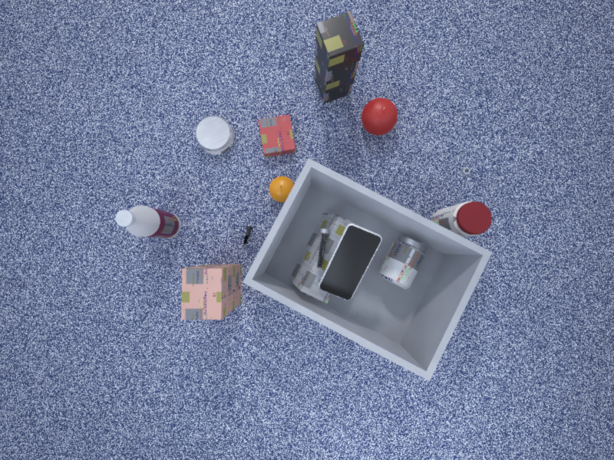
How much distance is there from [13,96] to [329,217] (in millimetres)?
820

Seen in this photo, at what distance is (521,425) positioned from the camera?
2.431 ft

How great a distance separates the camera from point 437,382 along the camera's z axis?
74.6 centimetres

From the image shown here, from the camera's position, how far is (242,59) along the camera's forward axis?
79.1cm

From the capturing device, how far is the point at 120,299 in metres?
0.757

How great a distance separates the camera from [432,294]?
0.715 meters

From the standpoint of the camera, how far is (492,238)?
2.512 ft

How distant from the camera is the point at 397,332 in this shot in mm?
750

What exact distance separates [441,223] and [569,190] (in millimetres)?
350

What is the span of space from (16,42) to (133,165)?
1.394 feet

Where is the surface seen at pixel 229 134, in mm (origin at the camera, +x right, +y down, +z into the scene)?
(-177, -220, 745)

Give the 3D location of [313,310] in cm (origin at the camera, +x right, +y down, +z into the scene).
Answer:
(1.2, 15.0, 59.8)

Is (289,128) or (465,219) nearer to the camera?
(465,219)

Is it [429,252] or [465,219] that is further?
[429,252]

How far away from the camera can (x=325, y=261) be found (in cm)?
65.4

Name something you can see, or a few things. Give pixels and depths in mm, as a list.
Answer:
- jar (464, 218): 626 mm
- box (337, 56): 600 mm
- bolt (322, 246): 640 mm

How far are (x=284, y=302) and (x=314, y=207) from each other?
26.4cm

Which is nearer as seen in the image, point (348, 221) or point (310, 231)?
point (348, 221)
